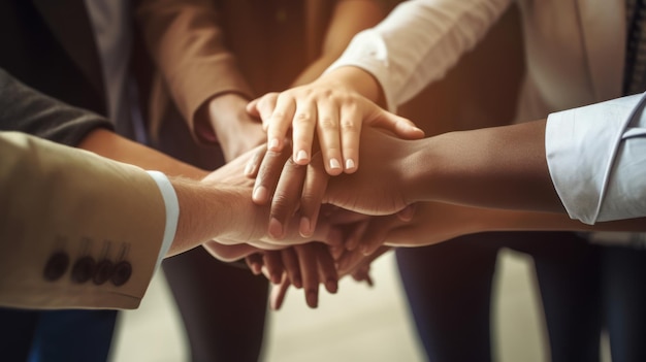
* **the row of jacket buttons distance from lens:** 0.519 metres
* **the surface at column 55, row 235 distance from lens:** 0.496 metres
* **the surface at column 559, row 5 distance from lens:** 0.690 metres
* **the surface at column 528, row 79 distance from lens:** 0.744 metres
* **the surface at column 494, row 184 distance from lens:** 0.624 metres
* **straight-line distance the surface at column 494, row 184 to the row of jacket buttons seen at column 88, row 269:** 0.327 metres
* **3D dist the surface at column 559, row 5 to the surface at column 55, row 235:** 0.480 metres
